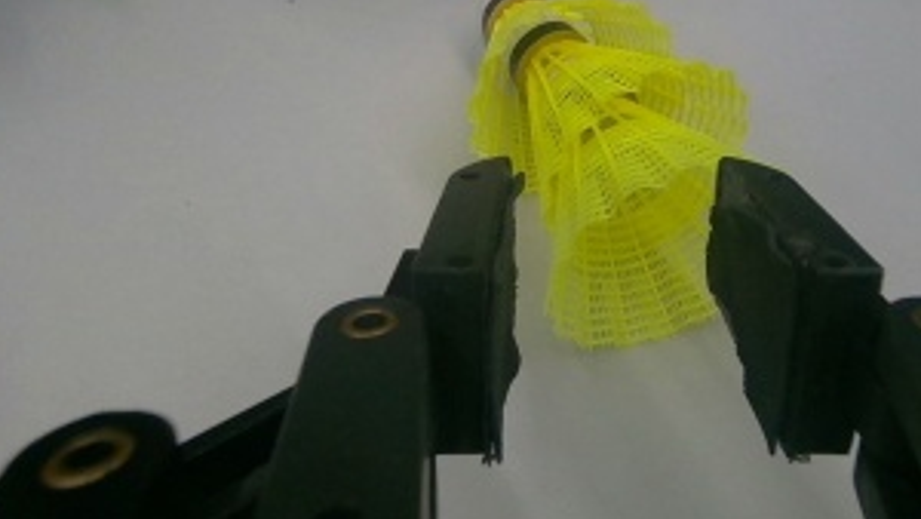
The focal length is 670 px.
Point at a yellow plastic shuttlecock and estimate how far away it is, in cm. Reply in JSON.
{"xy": [615, 118], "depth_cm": 17.0}
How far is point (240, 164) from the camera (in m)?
0.201
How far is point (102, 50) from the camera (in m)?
0.225
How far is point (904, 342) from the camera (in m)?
0.066
